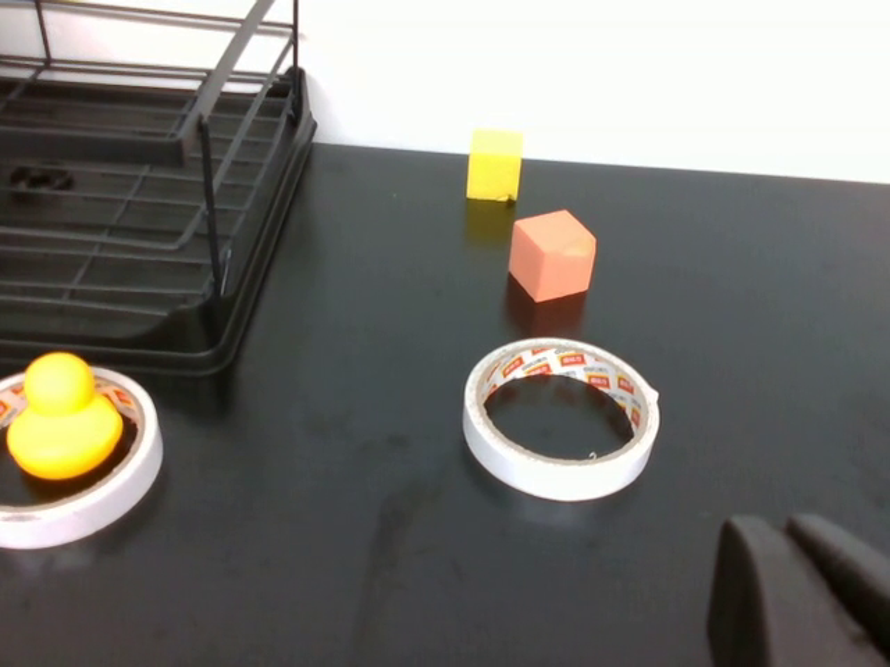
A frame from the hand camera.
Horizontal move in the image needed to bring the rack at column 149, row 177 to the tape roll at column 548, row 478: right.
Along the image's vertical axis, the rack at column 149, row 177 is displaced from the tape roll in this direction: up.
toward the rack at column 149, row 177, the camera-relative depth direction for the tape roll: farther
